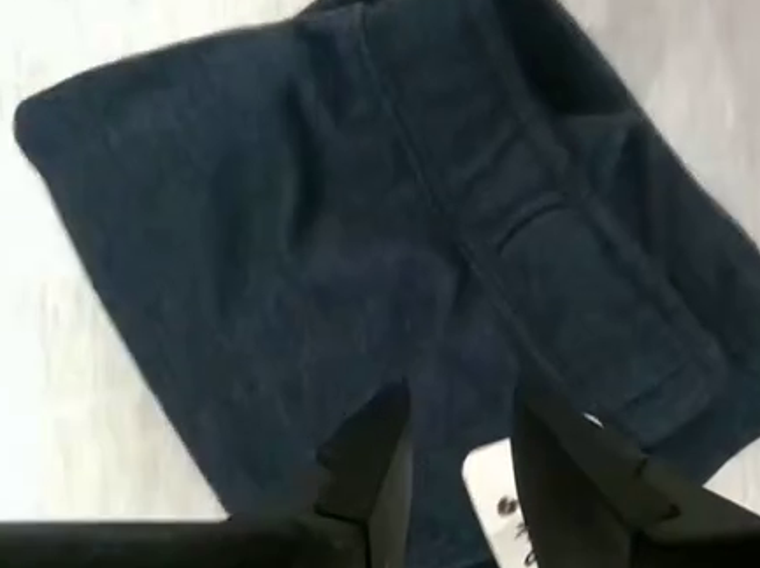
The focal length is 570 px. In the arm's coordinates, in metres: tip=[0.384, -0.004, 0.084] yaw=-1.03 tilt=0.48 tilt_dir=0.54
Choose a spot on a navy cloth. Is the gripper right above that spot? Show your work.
Navy cloth: at (380, 198)
Spot straight below the gripper: (434, 397)
Gap right in the image ~ -0.018 m
Gap up in the image ~ 0.068 m
Image right, in the arm's axes = (cos(yaw), sin(yaw)) = (cos(-1.03), sin(-1.03)) = (0.515, -0.857)
Image up, in the arm's axes = (-sin(yaw), cos(yaw)) = (0.857, 0.515)
Move = gap right * image right + gap up * image up = -0.018 * (0.515, -0.857) + 0.068 * (0.857, 0.515) = (0.049, 0.050) m
New position = tip + move = (0.384, -0.004) + (0.049, 0.050) = (0.433, 0.046) m
Length of the move = sqrt(0.049**2 + 0.050**2) = 0.070 m
Lined up (within 0.02 m)? 0.070 >= 0.02, so no
